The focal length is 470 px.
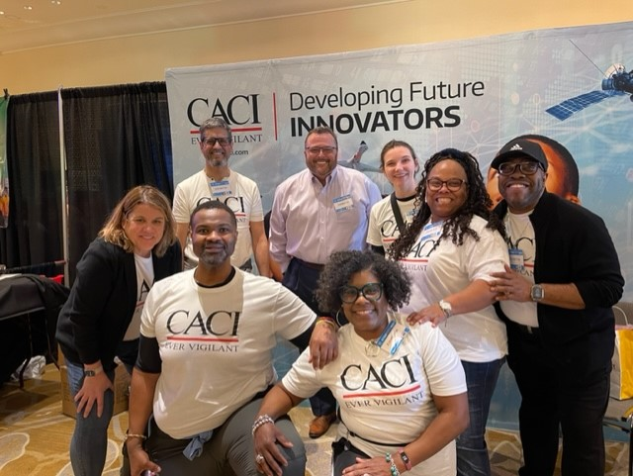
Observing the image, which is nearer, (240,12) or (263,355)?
(263,355)

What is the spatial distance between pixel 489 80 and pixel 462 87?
0.15m

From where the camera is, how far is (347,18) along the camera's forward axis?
11.7ft

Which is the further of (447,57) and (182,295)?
(447,57)

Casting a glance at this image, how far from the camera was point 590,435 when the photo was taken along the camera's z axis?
1757mm

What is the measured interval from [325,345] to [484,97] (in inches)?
74.4

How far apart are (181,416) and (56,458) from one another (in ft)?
4.83

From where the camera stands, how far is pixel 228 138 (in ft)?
8.83

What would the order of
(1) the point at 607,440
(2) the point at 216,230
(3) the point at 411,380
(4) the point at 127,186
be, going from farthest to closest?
(4) the point at 127,186, (1) the point at 607,440, (2) the point at 216,230, (3) the point at 411,380

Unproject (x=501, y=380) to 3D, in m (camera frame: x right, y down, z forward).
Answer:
(1.11, 0.85, 2.82)

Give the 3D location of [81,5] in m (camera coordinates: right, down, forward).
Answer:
(-1.79, -1.78, 3.60)

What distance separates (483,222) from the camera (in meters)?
1.71

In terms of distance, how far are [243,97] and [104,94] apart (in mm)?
1663

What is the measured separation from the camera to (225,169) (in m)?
2.76

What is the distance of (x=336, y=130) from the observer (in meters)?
2.99

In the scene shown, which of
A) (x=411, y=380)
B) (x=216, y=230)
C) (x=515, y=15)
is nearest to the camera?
(x=411, y=380)

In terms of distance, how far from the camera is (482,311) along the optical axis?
1729mm

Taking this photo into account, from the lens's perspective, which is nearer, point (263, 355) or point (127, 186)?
point (263, 355)

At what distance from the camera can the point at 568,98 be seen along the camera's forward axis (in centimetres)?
256

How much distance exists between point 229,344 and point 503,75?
210 centimetres

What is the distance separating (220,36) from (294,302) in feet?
9.59

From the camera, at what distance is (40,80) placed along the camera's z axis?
14.6ft

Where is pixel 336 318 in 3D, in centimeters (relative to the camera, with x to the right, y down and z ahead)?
(7, 28, 167)
